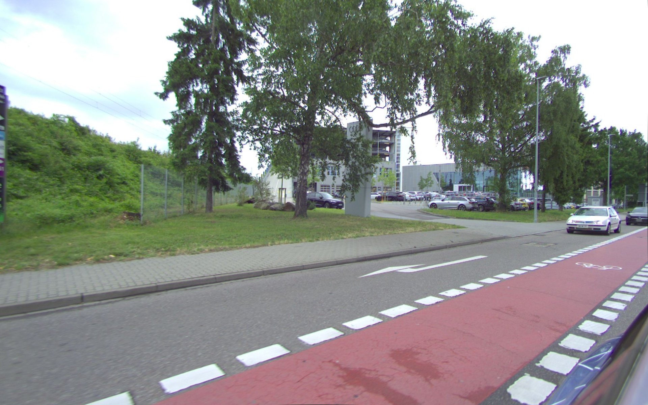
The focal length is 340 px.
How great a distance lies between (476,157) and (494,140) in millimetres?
1900

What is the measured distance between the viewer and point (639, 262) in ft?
27.6

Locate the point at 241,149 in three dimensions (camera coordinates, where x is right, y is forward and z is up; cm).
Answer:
(-418, 1800, 255)

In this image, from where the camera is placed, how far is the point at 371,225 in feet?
50.1

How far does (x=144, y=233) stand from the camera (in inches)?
399

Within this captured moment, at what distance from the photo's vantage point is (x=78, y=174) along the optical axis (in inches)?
754

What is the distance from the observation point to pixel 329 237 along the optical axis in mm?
11748

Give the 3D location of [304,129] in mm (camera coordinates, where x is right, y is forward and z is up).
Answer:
(-742, 15950, 3170)

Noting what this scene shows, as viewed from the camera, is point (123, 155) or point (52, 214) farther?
point (123, 155)

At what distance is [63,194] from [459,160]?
92.0 ft

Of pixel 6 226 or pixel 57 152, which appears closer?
pixel 6 226

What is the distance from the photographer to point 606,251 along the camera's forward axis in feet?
33.8

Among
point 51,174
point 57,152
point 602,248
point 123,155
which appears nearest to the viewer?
point 602,248

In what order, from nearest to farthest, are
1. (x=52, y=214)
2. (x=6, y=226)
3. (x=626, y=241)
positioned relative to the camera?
(x=6, y=226)
(x=52, y=214)
(x=626, y=241)

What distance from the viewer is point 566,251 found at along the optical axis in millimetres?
10185

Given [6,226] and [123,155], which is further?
[123,155]

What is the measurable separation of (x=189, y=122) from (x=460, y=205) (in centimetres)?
2497

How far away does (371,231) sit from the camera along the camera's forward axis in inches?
536

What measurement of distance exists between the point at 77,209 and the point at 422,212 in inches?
1024

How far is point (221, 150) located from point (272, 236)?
9.17 metres

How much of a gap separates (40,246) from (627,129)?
70885 mm

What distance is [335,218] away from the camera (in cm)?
1748

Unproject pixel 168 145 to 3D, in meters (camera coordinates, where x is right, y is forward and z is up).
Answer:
(-8.01, 17.75, 2.68)
